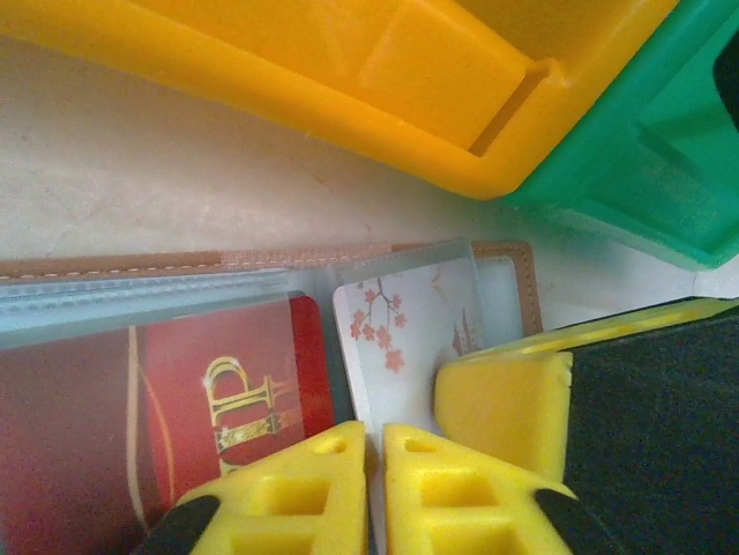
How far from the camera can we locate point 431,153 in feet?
0.27

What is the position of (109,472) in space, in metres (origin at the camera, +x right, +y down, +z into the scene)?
(-0.040, 0.030, 0.069)

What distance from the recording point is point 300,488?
0.234 ft

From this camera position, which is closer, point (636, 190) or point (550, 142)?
point (550, 142)

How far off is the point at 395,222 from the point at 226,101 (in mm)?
61

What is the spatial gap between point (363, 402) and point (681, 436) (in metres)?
0.06

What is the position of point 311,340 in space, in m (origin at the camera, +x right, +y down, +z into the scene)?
(-0.012, 0.013, 0.090)

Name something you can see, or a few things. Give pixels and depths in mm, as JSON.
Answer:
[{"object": "yellow bin", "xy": [325, 82], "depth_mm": 68}, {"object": "table", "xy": [105, 163], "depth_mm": 81}]

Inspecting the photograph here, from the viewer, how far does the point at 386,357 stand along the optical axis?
0.336 ft

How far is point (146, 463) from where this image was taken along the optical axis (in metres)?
0.07

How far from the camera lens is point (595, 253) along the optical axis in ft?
0.58

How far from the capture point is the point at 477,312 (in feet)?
0.41

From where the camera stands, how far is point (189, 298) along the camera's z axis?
8.4 cm

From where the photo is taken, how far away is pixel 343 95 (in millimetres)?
71

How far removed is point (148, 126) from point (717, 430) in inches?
4.36

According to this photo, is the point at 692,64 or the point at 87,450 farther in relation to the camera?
the point at 692,64

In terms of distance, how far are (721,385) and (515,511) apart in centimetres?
4.0

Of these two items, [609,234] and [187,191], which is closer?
[187,191]
